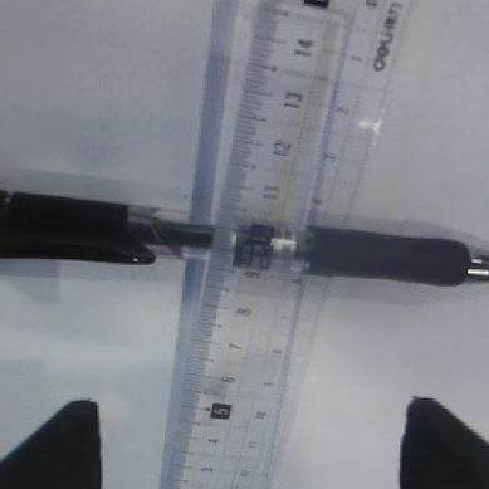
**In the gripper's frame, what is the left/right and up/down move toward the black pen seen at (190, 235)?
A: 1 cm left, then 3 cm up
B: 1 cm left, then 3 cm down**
A

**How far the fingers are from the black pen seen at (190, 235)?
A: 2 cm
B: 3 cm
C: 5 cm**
C

